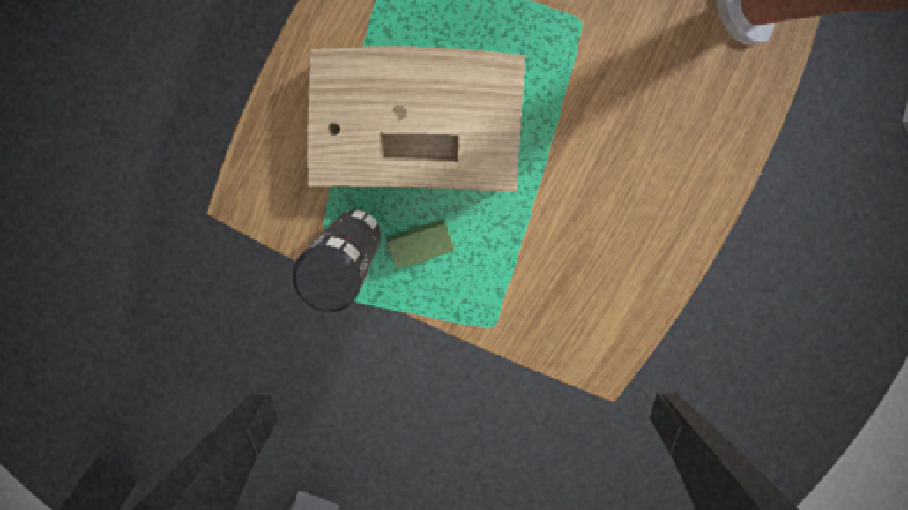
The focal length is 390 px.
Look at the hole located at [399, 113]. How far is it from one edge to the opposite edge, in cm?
1.3

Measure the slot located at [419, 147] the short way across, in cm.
2.4

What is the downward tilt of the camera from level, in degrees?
72

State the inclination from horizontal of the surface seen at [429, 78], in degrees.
0

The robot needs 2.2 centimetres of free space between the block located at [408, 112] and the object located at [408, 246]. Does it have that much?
Yes.

